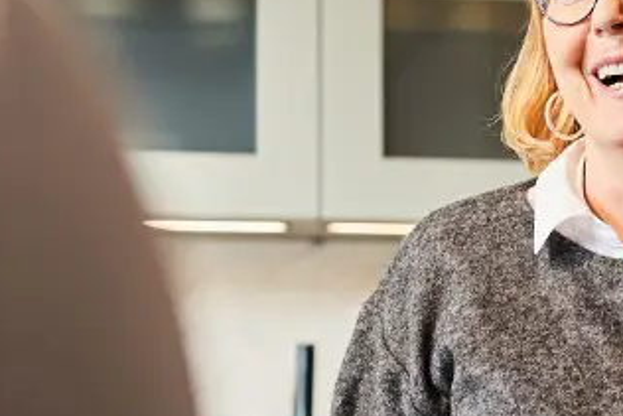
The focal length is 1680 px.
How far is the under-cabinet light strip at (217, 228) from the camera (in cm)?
278.5
